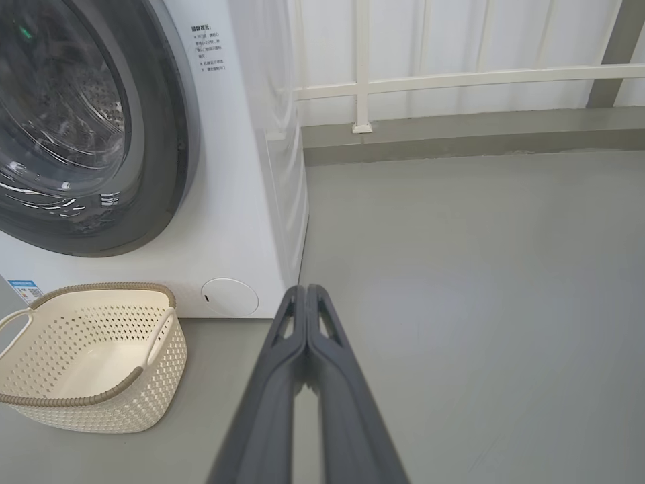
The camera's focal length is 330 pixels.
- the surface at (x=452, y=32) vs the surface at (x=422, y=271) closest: The surface at (x=422, y=271)
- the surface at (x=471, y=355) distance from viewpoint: 0.560 m
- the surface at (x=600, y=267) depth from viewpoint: 0.704 m
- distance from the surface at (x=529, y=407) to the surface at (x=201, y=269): 0.540 m
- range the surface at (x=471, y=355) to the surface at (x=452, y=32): 1.004 m
